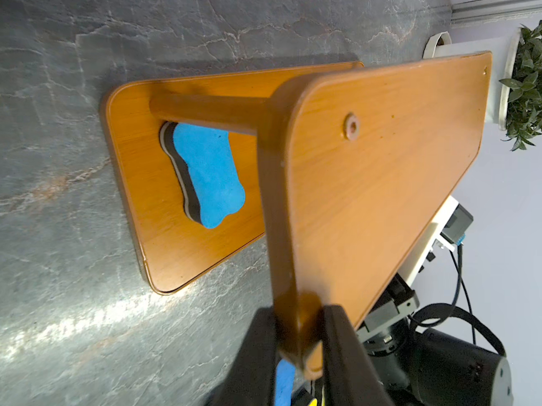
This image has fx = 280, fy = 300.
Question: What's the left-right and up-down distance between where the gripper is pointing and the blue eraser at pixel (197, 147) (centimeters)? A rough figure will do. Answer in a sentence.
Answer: Along its own axes, the gripper should go toward the blue eraser at pixel (197, 147) by 6cm left and 2cm up.

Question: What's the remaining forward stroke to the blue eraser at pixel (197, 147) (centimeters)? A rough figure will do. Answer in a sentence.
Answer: The forward offset of the blue eraser at pixel (197, 147) from the gripper's fingertips along the gripper's axis is 9cm.

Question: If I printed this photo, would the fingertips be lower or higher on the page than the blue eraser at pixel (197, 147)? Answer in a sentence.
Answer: In the photo, the fingertips appear lower than the blue eraser at pixel (197, 147).

